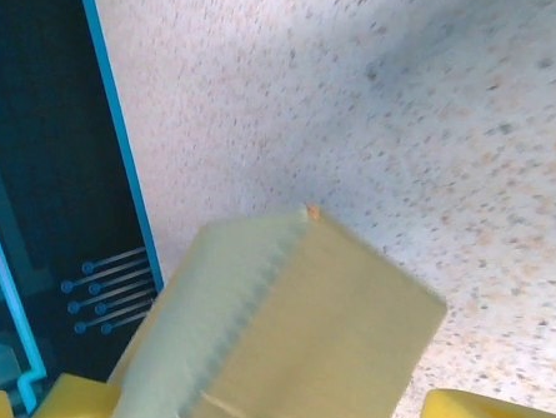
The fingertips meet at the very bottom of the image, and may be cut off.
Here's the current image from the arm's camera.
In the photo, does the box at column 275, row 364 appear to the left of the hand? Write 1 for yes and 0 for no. 0
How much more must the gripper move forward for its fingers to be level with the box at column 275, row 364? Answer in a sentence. That'd be 0.8cm.
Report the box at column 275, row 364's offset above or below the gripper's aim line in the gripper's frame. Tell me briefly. Approximately 0.5cm up.
